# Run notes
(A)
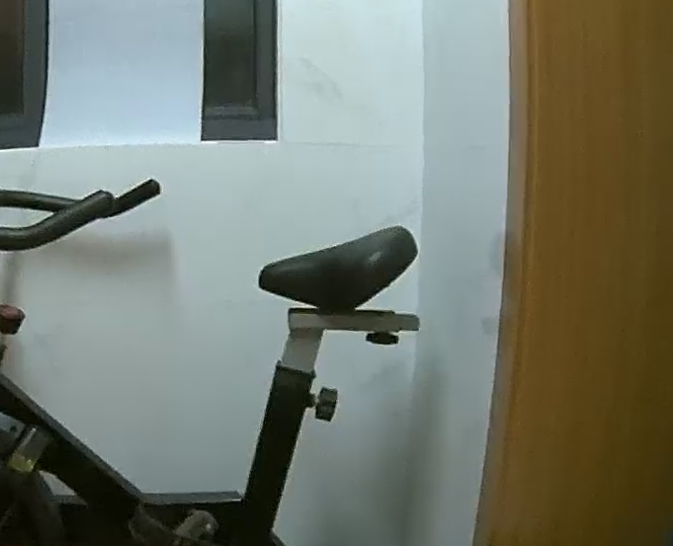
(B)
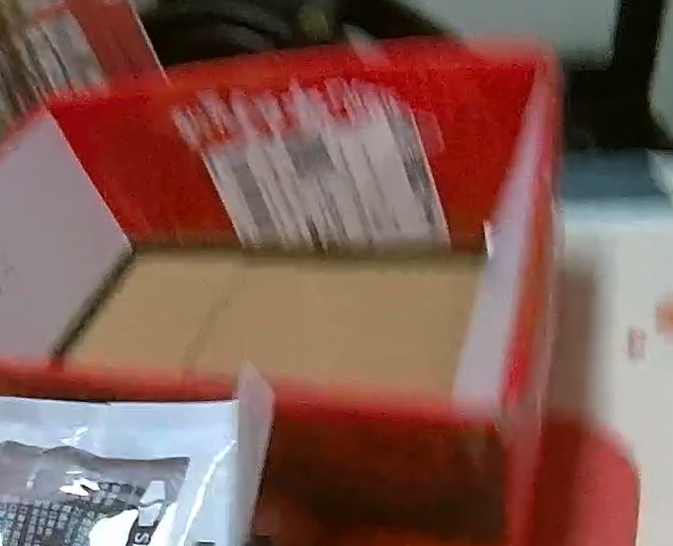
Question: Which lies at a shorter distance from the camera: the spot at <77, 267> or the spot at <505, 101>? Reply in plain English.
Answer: In the comparison between the spot at <77, 267> and the spot at <505, 101>, the closer to the camera is the spot at <505, 101>.

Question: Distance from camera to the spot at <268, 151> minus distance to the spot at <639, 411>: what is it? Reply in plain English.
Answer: The spot at <268, 151> is more remote from the camera than the spot at <639, 411> by 0.09 meters.

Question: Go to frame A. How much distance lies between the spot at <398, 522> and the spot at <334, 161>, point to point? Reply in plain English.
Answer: Taking depth into account, the spot at <398, 522> and the spot at <334, 161> are 0.76 meters apart.

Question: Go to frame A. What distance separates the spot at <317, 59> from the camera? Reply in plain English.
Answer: The photo places the spot at <317, 59> at a depth of 1.36 meters.

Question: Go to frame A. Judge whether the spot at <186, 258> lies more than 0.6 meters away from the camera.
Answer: yes

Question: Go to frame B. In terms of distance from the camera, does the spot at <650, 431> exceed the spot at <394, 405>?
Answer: yes

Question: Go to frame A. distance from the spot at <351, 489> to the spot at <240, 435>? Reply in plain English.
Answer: The actual distance between the spot at <351, 489> and the spot at <240, 435> is close to 0.26 meters.

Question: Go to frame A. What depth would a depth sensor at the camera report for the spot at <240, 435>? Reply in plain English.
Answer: The spot at <240, 435> lies at roughly 1.44 meters from the camera.

